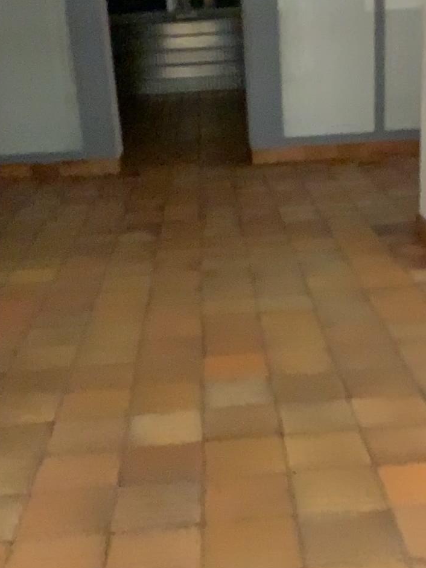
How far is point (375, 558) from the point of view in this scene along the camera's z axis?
231cm

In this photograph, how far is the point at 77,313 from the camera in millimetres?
4301

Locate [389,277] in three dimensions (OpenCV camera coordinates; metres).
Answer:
(0.85, -0.03, 4.55)

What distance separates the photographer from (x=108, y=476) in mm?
2829

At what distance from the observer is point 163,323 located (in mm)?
4107

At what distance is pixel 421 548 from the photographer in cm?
233

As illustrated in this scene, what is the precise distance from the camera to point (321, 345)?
374 centimetres

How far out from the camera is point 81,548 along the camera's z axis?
245 cm

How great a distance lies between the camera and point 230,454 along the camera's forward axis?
114 inches

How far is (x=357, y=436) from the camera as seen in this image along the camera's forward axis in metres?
2.96
